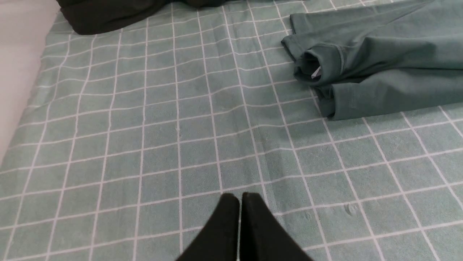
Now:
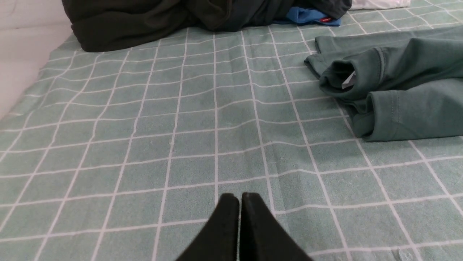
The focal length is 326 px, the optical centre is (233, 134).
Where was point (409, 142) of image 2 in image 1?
[362, 119]
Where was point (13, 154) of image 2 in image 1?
[45, 145]
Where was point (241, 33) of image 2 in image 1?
[223, 9]
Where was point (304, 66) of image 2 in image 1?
[280, 47]
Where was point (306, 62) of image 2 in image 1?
[282, 43]
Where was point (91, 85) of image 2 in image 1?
[94, 73]
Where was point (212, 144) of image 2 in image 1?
[210, 128]
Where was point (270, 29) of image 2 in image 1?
[248, 4]
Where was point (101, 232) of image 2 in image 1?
[138, 206]
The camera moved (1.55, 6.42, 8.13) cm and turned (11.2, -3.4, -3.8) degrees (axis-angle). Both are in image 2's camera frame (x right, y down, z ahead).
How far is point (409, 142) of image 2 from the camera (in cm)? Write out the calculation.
Same point in image 1: (362, 119)
Lens distortion: small
Corrected for the turn = (362, 119) rotated by (-11.2, 3.4, 3.8) degrees = (385, 193)
Shift in y = 193 - 142 = 51 px
Pixels from centre = 193 - 134 = 59 px
Depth = (focal length * move down - pixels from centre * move ahead) / shift = (326 * 6.42 - 59 * 8.13) / 51 = (2092.92 - 479.67) / 51 = 1613.25 / 51 = 31.6 cm
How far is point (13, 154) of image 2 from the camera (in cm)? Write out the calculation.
Same point in image 1: (45, 145)
Lens distortion: small
Corrected for the turn = (45, 145) rotated by (-11.2, 3.4, 3.8) degrees = (64, 197)
Shift in x = 64 - 13 = 51 px
Pixels from centre = 64 - 233 = -169 px
Depth = (focal length * move right - pixels from centre * move ahead) / shift = (326 * 1.55 - (-169) * 8.13) / 51 = (505.3 - (-1373.97)) / 51 = 1879.27 / 51 = 36.8 cm
